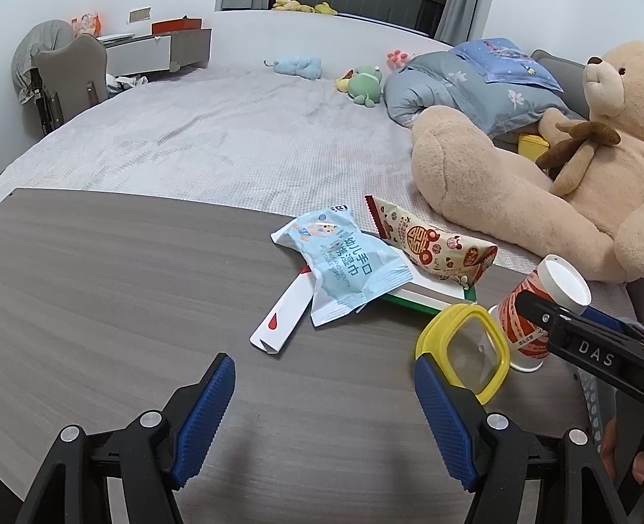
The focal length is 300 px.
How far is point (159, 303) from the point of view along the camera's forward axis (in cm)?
19.8

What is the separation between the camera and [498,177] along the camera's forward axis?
17.82 inches

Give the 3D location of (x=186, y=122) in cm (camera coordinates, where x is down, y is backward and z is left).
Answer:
(-38.6, -70.4, 36.6)

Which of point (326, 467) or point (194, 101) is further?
point (194, 101)

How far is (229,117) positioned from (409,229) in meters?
0.733

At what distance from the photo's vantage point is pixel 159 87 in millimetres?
1017

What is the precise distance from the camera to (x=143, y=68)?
106.3cm

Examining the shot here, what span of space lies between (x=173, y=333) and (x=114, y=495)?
0.116 m

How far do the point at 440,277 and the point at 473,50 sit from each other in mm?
1219

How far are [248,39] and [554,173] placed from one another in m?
1.587

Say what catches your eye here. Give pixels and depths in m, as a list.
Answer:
- big teddy bear (568,173): 0.530 m
- wooden table (76,296): 0.185 m
- blue wet-wipe packet (348,267): 0.203 m
- red-patterned snack wrapper (430,247): 0.211 m
- white sachet (281,319): 0.191 m

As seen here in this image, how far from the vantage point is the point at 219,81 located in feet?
3.654

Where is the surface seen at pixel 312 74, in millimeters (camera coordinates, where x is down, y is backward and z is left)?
(-965, -1335, 49)

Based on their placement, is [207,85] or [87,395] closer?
[87,395]

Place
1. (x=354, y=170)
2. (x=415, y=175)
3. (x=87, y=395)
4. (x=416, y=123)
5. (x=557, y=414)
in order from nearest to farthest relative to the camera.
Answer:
(x=87, y=395) → (x=557, y=414) → (x=415, y=175) → (x=354, y=170) → (x=416, y=123)

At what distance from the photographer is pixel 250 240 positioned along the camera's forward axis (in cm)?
26.1

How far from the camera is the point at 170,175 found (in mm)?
500

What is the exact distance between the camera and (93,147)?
569mm
